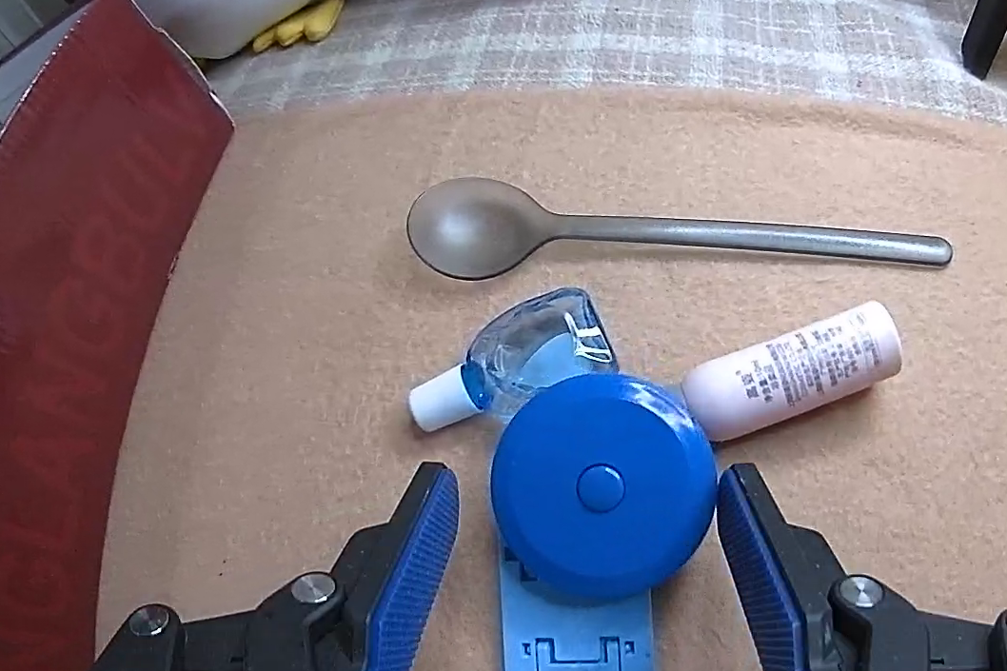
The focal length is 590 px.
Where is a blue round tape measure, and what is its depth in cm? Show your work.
Location: (601, 463)
Opposite edges: (533, 398), (672, 572)
Apparent span = sqrt((672 - 533)^2 + (572 - 398)^2) = 223 px
True span ≈ 4.8 cm
Distance from the camera = focal length * true span / apparent span = 590 * 4.8 / 223 = 12.7 cm
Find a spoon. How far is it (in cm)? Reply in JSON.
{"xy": [468, 227], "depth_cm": 17.1}
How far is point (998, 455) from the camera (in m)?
0.13
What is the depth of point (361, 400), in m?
0.17
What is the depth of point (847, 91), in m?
0.19
